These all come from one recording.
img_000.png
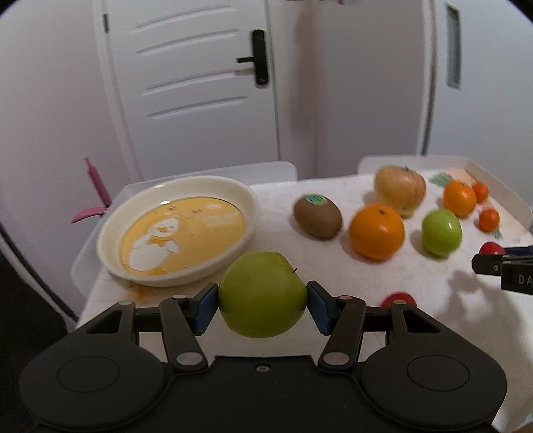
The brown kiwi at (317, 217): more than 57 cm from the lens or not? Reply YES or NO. NO.
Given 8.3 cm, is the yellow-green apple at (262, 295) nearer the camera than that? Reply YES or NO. NO.
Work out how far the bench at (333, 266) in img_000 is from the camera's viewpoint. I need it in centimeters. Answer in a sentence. Seen from the camera, the bench at (333, 266) in img_000 lies at a depth of 24.2 cm.
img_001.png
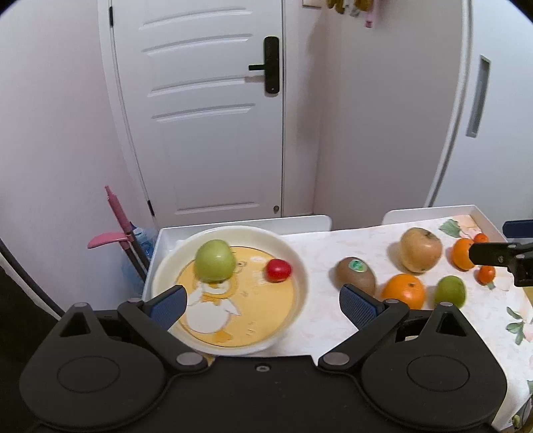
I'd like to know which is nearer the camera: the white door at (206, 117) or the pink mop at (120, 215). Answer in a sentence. Depth-wise, of the white door at (206, 117) and the pink mop at (120, 215), the nearer is the pink mop.
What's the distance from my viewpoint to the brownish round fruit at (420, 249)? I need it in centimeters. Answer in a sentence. The photo places the brownish round fruit at (420, 249) at a depth of 30.6 cm.
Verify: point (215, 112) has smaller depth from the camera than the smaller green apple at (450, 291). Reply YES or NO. NO.
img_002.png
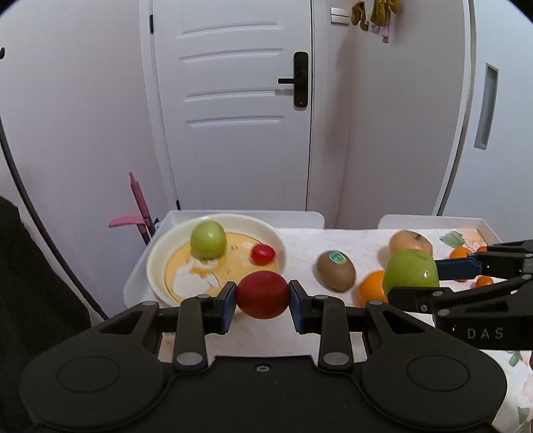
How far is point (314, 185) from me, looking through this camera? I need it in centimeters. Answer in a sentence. The photo places point (314, 185) at a depth of 133.0 cm.
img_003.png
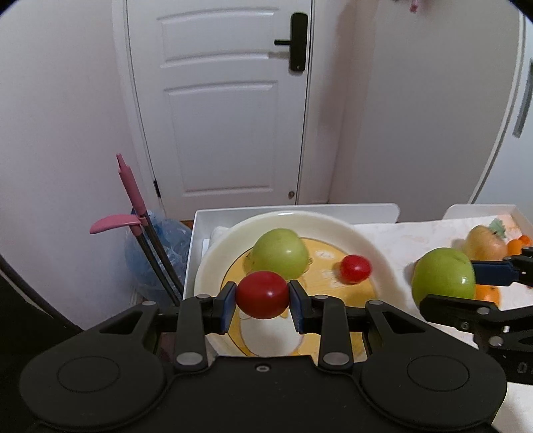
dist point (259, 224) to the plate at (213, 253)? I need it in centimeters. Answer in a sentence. The estimated distance from the plate at (213, 253) to point (259, 224) is 6.6 cm.
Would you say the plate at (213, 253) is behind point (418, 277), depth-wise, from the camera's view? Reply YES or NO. YES.
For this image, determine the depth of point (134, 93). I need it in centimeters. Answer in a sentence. Looking through the camera, point (134, 93) is about 87.3 cm away.
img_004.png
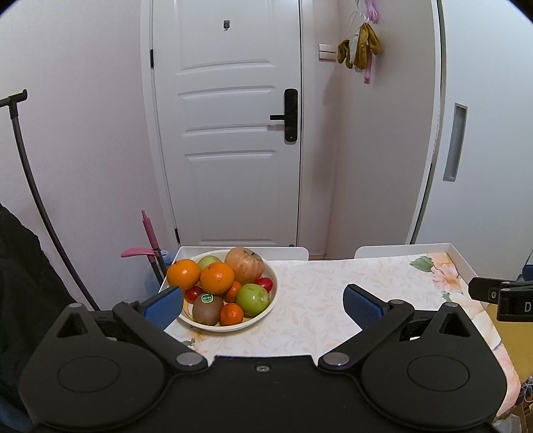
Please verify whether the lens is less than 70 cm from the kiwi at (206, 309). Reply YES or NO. YES.
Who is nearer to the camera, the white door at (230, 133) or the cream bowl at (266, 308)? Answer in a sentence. In the comparison between the white door at (230, 133) and the cream bowl at (266, 308), the closer to the camera is the cream bowl.
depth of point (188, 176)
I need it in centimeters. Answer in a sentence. Seen from the camera, point (188, 176) lies at a depth of 133.7 cm.
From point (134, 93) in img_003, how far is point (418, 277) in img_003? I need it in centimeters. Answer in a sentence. Measured in 3D, the distance from point (134, 93) in img_003 to point (418, 277) in img_003 is 118.4 cm.
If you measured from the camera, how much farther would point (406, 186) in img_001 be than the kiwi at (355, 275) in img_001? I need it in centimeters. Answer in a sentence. Compared with the kiwi at (355, 275) in img_001, point (406, 186) in img_001 is farther from the lens by 26.8 cm.
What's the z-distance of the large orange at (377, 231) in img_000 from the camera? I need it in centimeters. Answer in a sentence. The distance from the camera to the large orange at (377, 231) in img_000 is 22.1 cm.
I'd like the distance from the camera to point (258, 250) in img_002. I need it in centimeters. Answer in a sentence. The camera sees point (258, 250) in img_002 at a depth of 35.0 cm.
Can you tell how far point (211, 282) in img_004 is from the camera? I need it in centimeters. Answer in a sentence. The depth of point (211, 282) in img_004 is 38.1 cm.
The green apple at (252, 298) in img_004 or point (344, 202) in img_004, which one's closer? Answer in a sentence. When point (344, 202) in img_004 and the green apple at (252, 298) in img_004 are compared by distance to the camera, the closer is the green apple at (252, 298) in img_004.
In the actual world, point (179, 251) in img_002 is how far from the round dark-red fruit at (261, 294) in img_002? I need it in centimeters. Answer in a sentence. A string stretched from point (179, 251) in img_002 to the round dark-red fruit at (261, 294) in img_002 would measure 28.3 cm.
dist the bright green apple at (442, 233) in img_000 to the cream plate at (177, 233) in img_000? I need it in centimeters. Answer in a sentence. The distance of the bright green apple at (442, 233) in img_000 from the cream plate at (177, 233) in img_000 is about 30.7 cm.
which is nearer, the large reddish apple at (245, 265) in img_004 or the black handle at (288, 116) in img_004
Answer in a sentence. From the camera's viewpoint, the closer of the large reddish apple at (245, 265) in img_004 and the black handle at (288, 116) in img_004 is the large reddish apple.
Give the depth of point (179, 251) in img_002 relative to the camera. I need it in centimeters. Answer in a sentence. The z-distance from the camera to point (179, 251) in img_002 is 38.0 cm.
